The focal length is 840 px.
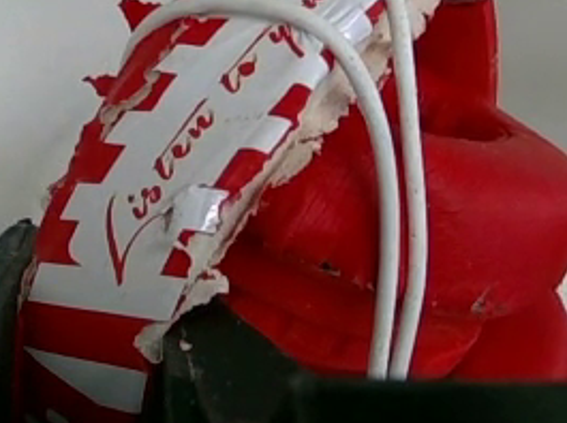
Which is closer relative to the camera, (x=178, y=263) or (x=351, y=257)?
(x=178, y=263)

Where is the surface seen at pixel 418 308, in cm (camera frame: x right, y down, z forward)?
(2.0, 1.5, 13.7)

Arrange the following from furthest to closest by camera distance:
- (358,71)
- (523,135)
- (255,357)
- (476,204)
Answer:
(523,135) > (476,204) > (358,71) > (255,357)

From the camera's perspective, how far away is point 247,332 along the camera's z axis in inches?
3.96

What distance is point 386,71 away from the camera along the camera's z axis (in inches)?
5.00

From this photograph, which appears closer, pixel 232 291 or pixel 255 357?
pixel 255 357

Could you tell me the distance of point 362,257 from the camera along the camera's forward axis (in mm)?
132

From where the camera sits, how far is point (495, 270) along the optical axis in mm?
145

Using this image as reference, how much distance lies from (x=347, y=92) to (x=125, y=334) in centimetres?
4.6

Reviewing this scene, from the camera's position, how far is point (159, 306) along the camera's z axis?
10.2 cm

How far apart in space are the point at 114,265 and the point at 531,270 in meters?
0.077

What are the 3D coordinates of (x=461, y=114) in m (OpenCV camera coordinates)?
(0.033, -0.019, 0.168)

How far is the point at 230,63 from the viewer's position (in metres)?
0.113

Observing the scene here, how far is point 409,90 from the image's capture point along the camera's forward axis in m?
0.126

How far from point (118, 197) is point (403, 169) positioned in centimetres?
4.6

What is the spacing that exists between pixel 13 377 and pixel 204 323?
3.2 centimetres

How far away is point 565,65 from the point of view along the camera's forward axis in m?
0.767

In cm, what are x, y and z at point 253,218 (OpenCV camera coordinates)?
(-0.5, 0.1, 12.6)

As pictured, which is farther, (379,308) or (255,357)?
(379,308)

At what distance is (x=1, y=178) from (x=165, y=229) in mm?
573

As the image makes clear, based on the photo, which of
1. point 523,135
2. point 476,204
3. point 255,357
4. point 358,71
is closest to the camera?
point 255,357

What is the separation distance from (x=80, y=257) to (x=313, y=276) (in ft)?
0.136

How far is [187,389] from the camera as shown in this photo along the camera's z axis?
8.3 cm
